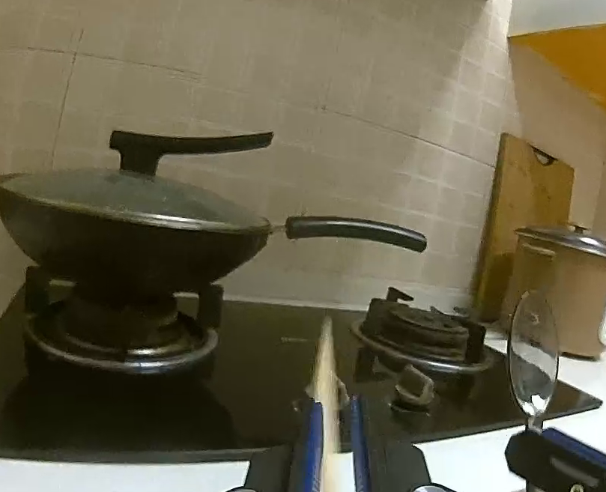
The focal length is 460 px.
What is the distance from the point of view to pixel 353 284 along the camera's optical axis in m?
0.914

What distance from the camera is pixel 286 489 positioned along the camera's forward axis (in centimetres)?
7.6

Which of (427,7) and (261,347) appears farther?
(427,7)

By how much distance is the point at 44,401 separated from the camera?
296mm

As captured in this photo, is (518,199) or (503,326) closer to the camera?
(503,326)

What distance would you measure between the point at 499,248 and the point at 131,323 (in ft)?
2.809

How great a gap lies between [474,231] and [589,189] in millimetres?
516

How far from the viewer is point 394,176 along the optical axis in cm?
91.2

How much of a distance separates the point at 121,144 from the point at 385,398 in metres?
0.378

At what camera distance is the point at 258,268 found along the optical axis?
82.6 cm

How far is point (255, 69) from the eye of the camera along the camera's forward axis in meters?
0.761

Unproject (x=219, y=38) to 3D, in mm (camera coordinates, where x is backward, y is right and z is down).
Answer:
(-726, -147, -358)

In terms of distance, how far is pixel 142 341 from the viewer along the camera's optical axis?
426mm

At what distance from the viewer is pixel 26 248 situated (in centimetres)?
38.2

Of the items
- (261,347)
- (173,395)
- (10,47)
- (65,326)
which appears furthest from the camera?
(10,47)

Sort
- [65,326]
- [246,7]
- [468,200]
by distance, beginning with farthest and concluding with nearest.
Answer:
[468,200] > [246,7] > [65,326]

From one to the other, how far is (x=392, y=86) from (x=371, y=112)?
74 millimetres

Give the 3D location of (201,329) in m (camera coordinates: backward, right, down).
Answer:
(-0.512, -0.117, 0.093)

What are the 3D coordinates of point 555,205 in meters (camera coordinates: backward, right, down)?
(-1.094, 0.667, -0.123)

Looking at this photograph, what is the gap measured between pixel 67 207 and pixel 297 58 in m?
0.580

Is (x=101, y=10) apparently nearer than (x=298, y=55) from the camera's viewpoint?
Yes

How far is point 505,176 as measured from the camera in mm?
1006

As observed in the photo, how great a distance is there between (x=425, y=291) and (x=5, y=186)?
2.800 feet
